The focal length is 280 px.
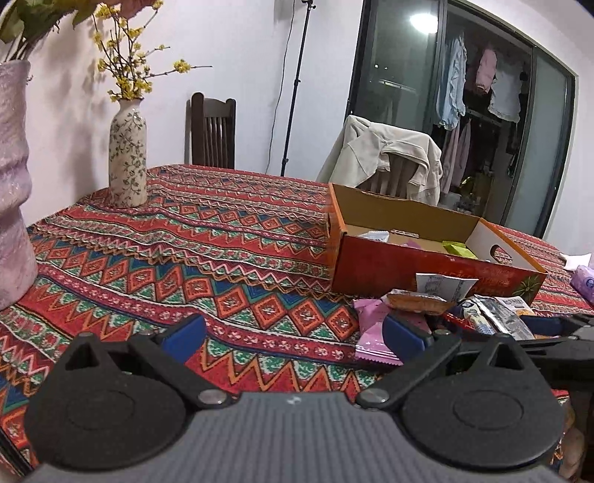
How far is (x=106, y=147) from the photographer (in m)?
0.461

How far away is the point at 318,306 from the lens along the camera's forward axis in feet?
0.913

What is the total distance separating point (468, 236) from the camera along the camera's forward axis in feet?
1.634

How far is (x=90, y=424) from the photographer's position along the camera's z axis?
0.038 metres

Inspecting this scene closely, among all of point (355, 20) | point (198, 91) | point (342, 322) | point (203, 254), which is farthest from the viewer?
point (355, 20)

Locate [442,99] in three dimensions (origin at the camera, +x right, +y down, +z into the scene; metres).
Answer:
(1.446, -1.442, 2.154)

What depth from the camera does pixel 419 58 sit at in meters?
1.691

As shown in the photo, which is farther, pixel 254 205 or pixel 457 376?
pixel 254 205

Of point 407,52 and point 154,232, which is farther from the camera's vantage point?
point 407,52

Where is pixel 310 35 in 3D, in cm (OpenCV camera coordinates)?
(10.6, -145.7, 150.7)

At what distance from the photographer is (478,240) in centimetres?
46.7

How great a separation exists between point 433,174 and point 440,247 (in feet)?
2.935

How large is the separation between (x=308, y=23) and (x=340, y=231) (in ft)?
6.342

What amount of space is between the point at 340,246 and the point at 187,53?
81.3cm

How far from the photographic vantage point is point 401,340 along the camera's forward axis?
11.1 cm

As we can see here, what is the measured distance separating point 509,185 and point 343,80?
2.583 metres

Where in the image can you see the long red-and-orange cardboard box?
[415,267]

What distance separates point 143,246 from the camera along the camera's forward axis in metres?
0.324

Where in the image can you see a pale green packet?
(458,249)

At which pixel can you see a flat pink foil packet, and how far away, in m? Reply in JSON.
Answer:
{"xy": [371, 334], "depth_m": 0.213}
